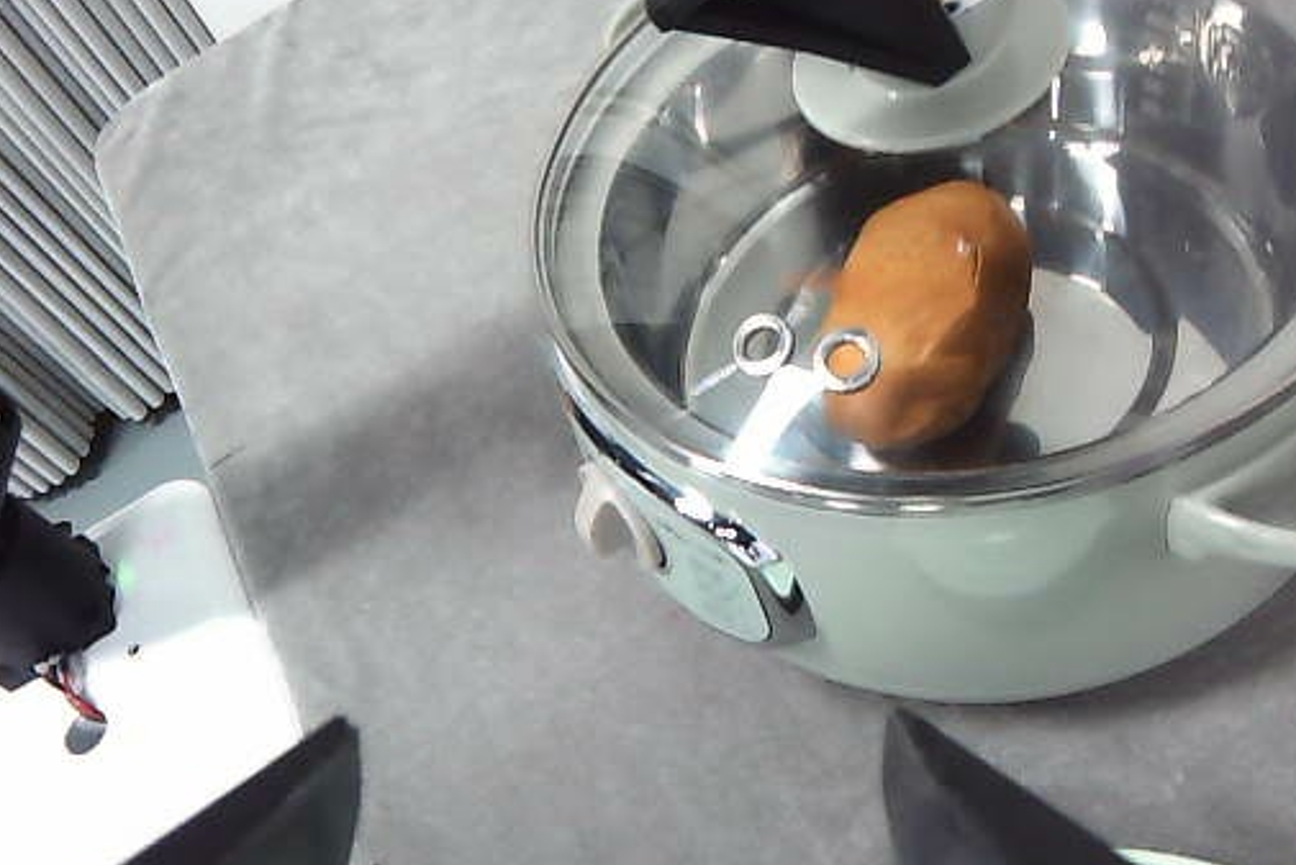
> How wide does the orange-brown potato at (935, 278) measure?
5.8 cm
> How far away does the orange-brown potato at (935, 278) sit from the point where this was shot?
34.3 cm
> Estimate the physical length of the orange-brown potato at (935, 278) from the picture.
8.7 cm
